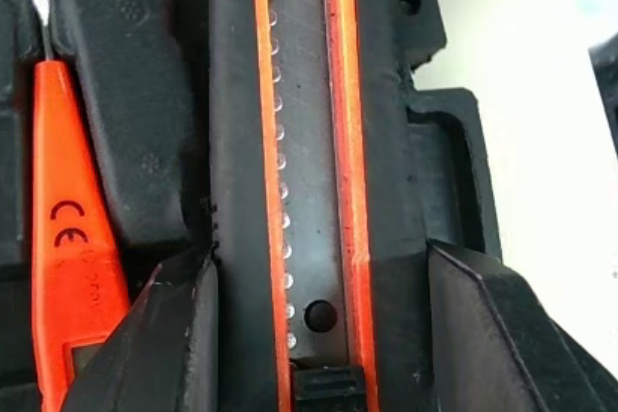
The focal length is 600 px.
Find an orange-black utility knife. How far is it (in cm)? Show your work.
Pixel: (287, 50)
Edge pixels: (215, 220), (421, 222)
Span in the image = sqrt((421 - 215)**2 + (222 - 220)**2) = 206 px
True span ~ 3.7 cm
Distance = focal length * true span / span in the image = 600 * 3.7 / 206 = 10.8 cm
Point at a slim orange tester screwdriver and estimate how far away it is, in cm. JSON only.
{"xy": [72, 247], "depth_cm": 9.7}
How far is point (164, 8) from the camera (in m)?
0.107
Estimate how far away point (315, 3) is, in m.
0.106
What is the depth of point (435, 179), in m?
0.110
